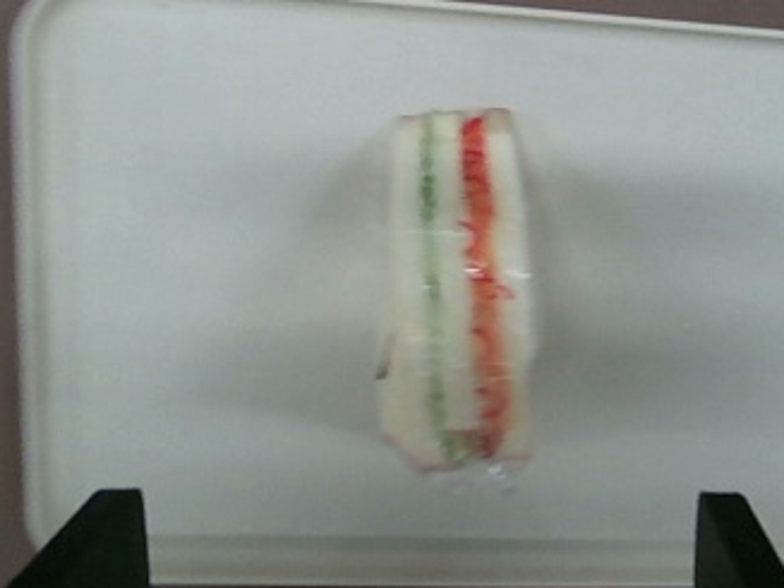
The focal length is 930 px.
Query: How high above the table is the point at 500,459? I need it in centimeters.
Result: about 10.4 cm
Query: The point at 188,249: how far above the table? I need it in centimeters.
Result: about 0.0 cm
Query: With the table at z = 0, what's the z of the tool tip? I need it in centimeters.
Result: about 24.5 cm
